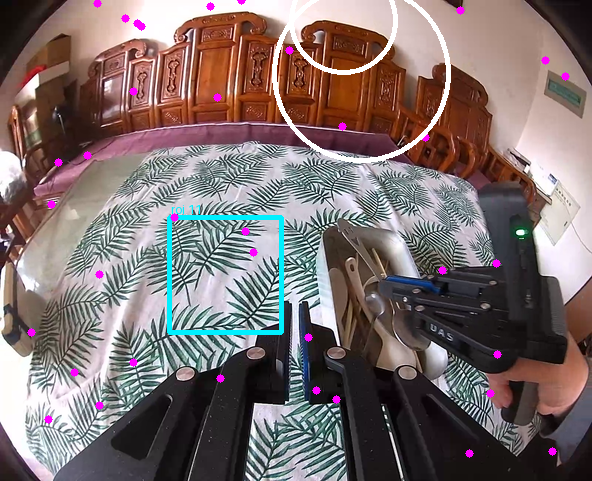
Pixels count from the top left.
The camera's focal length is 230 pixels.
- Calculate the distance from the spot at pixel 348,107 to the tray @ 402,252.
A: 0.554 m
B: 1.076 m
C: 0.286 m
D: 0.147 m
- B
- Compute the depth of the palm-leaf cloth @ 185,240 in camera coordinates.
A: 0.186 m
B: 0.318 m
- B
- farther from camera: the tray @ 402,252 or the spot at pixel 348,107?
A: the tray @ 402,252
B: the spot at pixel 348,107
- B
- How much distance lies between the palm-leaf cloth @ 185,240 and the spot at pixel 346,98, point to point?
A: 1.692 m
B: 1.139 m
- B
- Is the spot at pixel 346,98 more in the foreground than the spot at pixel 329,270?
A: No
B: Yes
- A
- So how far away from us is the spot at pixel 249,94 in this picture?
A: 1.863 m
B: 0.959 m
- B
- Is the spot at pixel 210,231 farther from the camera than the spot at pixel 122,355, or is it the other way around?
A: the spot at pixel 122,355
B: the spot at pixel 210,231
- B
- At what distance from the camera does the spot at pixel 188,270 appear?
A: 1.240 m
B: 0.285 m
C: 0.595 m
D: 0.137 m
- B
